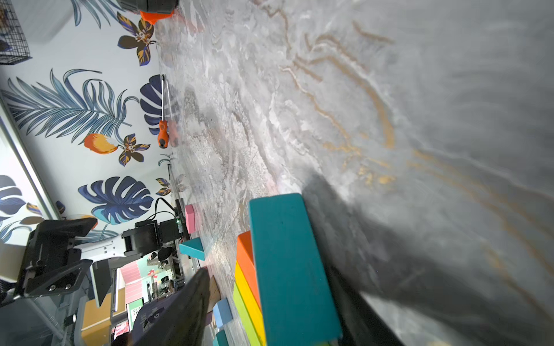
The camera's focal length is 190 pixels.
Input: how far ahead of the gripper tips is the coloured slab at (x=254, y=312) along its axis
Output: about 2.2 cm
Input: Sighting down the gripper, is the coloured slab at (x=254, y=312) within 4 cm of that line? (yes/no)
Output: no
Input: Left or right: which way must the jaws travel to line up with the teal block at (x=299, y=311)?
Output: right
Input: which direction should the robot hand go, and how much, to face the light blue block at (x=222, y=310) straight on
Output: 6.7 cm left, 20.2 cm down
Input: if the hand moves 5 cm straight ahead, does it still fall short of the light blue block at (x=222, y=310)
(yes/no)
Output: yes
